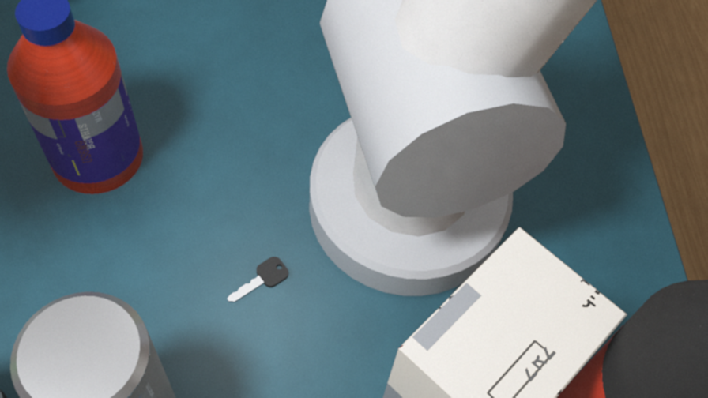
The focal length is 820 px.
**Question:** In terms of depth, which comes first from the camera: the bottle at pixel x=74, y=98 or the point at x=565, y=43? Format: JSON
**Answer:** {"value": "bottle at pixel x=74, y=98"}

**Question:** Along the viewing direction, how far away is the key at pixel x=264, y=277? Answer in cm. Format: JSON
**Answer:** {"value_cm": 55.3}

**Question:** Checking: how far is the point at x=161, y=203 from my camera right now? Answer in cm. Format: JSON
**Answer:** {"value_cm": 58.0}

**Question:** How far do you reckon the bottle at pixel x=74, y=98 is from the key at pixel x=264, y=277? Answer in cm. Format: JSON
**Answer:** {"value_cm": 16.7}

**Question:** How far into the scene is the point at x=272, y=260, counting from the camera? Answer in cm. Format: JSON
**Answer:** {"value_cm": 55.9}

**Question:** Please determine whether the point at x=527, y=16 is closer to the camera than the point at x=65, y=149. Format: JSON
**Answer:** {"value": true}

